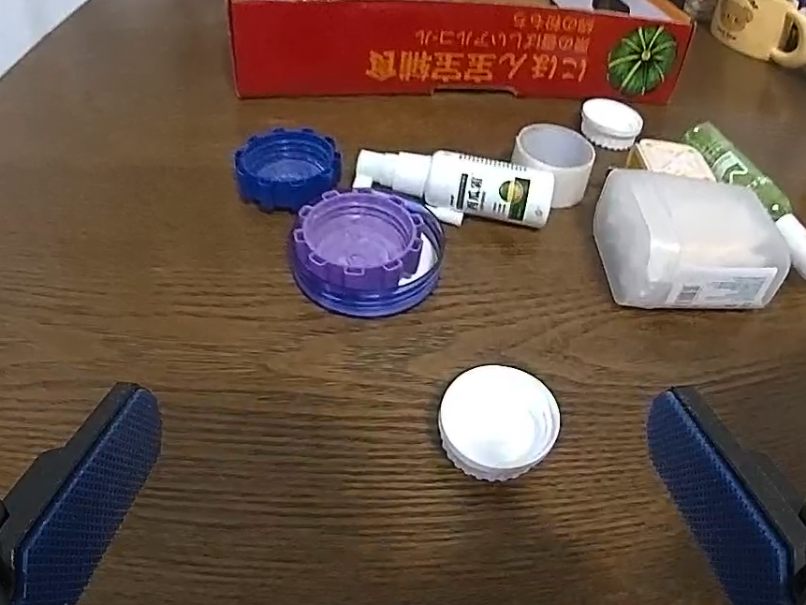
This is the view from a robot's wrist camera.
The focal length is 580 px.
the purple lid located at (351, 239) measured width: 0.053 m
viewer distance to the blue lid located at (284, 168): 0.286 m
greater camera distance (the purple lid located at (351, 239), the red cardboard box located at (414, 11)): The red cardboard box
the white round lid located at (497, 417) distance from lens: 0.181 m
